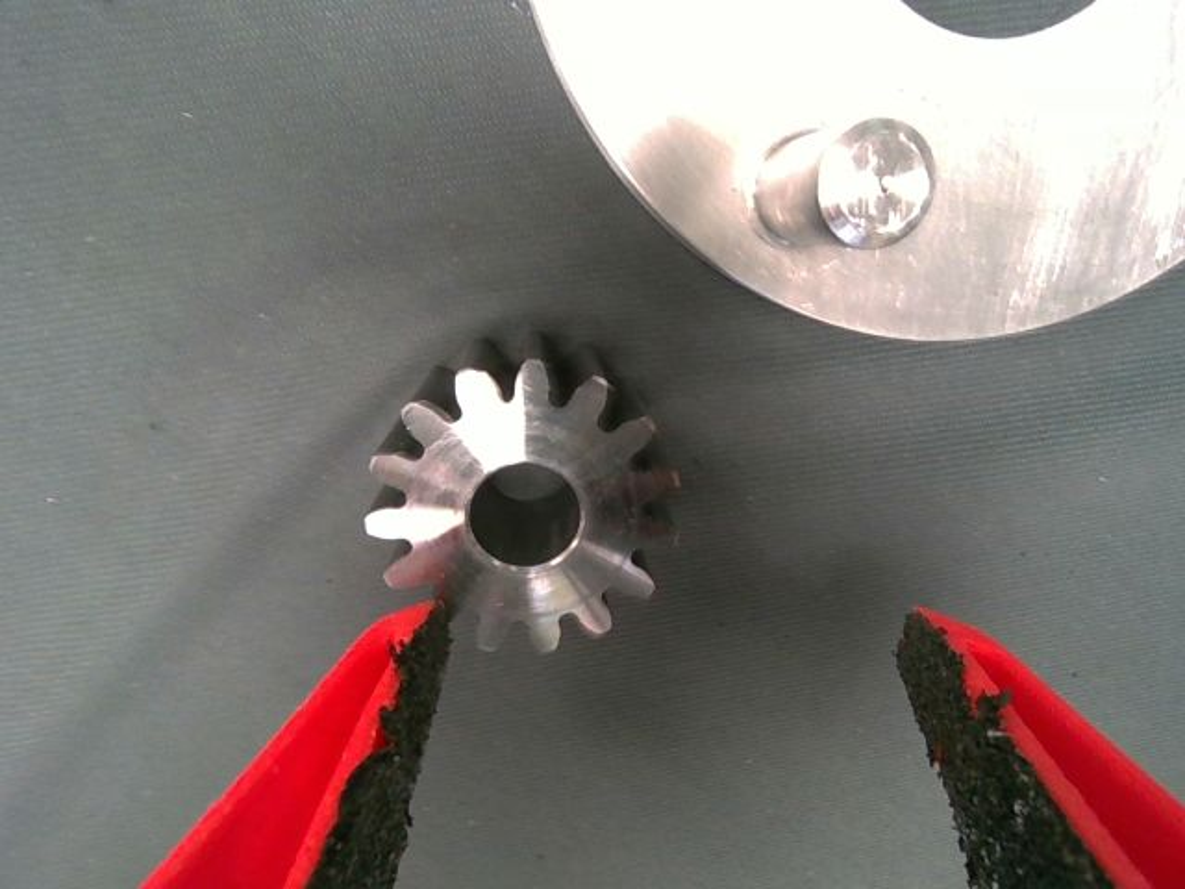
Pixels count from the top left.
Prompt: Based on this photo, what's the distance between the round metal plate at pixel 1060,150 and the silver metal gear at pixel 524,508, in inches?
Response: 3.7 in.

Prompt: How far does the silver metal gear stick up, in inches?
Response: 0.6 in.

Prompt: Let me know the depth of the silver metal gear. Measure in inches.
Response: 4.3 in.

